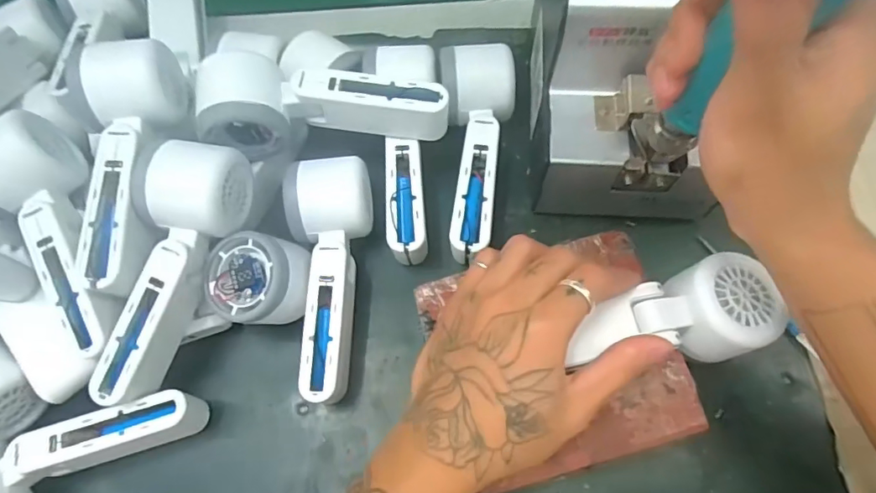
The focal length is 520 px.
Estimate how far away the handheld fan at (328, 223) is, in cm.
34.9
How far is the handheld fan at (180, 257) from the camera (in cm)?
32.5
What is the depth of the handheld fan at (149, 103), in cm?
32.7
